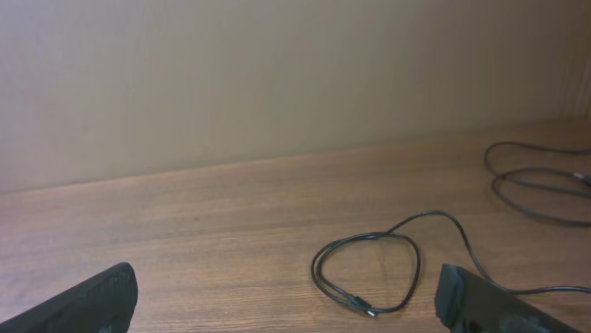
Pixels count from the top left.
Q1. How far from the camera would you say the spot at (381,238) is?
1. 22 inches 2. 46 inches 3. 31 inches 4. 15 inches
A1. 4.

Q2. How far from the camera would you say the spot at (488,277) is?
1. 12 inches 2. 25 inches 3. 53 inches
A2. 1.

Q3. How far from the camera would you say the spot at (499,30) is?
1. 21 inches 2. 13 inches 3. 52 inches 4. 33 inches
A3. 1.

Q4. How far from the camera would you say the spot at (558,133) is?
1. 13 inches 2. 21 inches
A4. 2.

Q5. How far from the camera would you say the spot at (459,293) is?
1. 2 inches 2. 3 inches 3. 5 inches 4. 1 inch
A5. 2.

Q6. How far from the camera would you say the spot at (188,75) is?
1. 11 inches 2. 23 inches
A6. 2.

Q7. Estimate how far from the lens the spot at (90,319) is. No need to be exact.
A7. 3 inches

